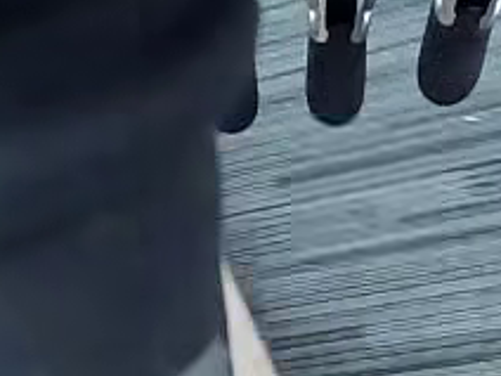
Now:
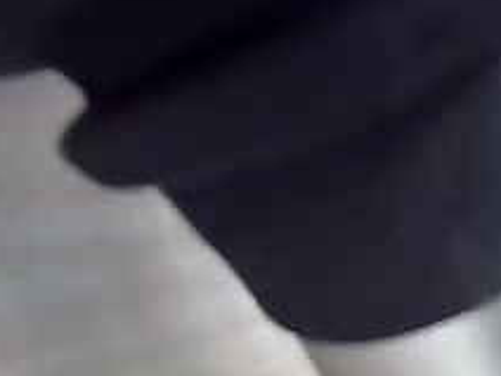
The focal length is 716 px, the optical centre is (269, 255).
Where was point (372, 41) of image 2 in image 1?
moved
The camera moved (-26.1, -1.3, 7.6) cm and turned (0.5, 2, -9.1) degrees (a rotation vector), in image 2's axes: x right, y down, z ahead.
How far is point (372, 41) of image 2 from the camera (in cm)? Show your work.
Same point in image 1: it moved, so can't triangulate
Depth by eye: about 5.3 cm
